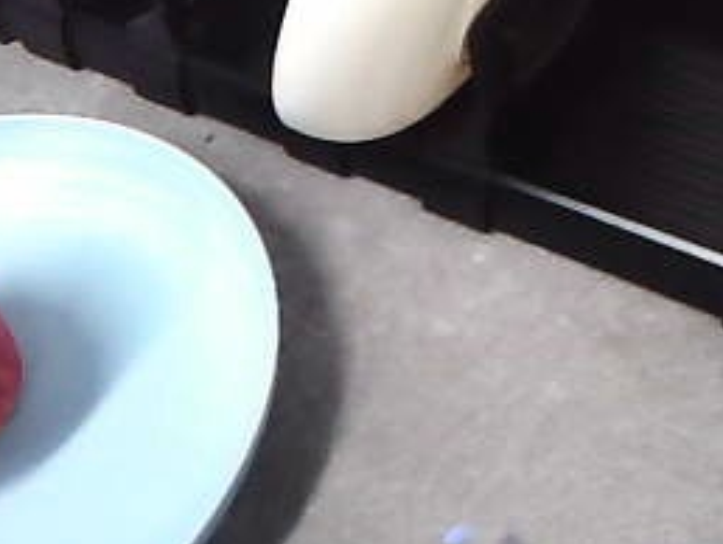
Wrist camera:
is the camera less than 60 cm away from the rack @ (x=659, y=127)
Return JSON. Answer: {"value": true}
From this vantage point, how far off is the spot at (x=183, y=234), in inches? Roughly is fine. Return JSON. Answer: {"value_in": 15}
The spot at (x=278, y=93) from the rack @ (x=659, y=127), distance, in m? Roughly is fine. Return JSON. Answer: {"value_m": 0.14}
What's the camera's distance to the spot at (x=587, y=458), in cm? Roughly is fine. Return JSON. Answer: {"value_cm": 33}
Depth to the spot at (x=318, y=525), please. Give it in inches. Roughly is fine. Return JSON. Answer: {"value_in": 13}
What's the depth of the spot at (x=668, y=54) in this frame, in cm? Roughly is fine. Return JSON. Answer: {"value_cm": 40}
